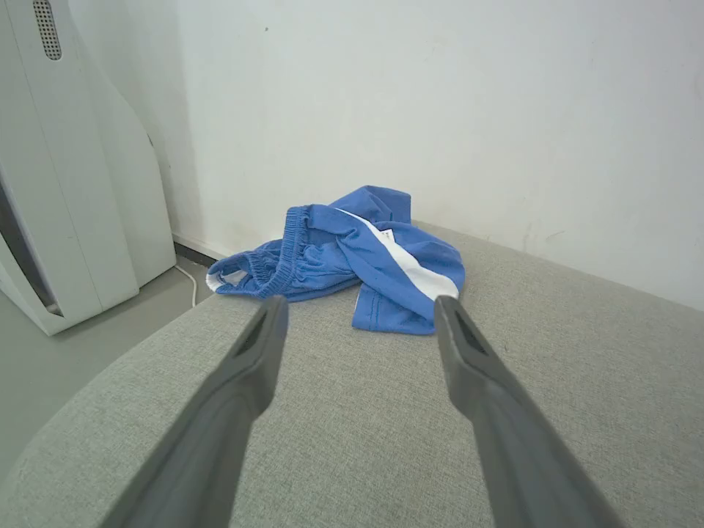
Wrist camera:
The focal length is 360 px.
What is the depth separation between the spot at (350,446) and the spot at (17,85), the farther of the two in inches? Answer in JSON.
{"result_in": 13.9}

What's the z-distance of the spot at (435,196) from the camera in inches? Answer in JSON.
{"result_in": 24.9}

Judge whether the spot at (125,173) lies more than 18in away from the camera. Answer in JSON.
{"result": true}

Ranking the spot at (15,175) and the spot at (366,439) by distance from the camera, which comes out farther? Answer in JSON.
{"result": "spot at (15,175)"}

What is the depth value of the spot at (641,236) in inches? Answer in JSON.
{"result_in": 19.5}

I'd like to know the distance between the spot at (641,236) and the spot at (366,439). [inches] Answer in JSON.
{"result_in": 20.5}

